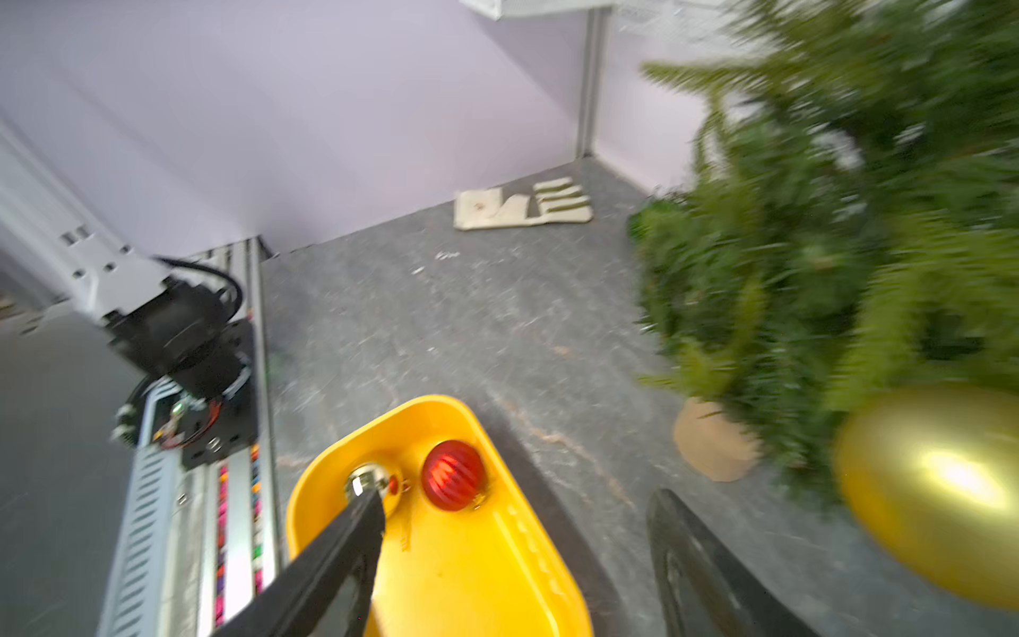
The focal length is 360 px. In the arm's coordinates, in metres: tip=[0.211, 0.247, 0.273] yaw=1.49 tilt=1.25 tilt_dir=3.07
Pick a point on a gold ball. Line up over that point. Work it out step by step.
Gold ball: at (925, 463)
Spot straight below the gripper: (525, 631)
Error right in the image ~ 0.124 m
Error up in the image ~ 0.015 m
Image right, in the arm's axes = (cos(yaw), sin(yaw)) = (cos(1.49), sin(1.49)) = (0.081, 0.997)
Image up, in the arm's axes = (-sin(yaw), cos(yaw)) = (-0.997, 0.081)
Move = error right * image right + error up * image up = 0.124 * (0.081, 0.997) + 0.015 * (-0.997, 0.081) = (-0.005, 0.125) m
Target = tip + move = (0.211, 0.247) + (-0.005, 0.125) = (0.206, 0.372) m
Distance to move = sqrt((-0.005)**2 + 0.125**2) = 0.125 m
Already lined up (within 0.02 m)? 0.125 >= 0.02, so no
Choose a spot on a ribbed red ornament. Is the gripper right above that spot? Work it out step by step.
Ribbed red ornament: at (454, 470)
Spot straight below the gripper: (525, 631)
Error right in the image ~ -0.060 m
Error up in the image ~ 0.098 m
Image right, in the arm's axes = (cos(yaw), sin(yaw)) = (cos(1.49), sin(1.49)) = (0.081, 0.997)
Image up, in the arm's axes = (-sin(yaw), cos(yaw)) = (-0.997, 0.081)
Move = error right * image right + error up * image up = -0.060 * (0.081, 0.997) + 0.098 * (-0.997, 0.081) = (-0.103, -0.052) m
Target = tip + move = (0.211, 0.247) + (-0.103, -0.052) = (0.108, 0.195) m
Distance to move = sqrt((-0.103)**2 + (-0.052)**2) = 0.115 m
Lined up (within 0.02 m)? 0.115 >= 0.02, so no
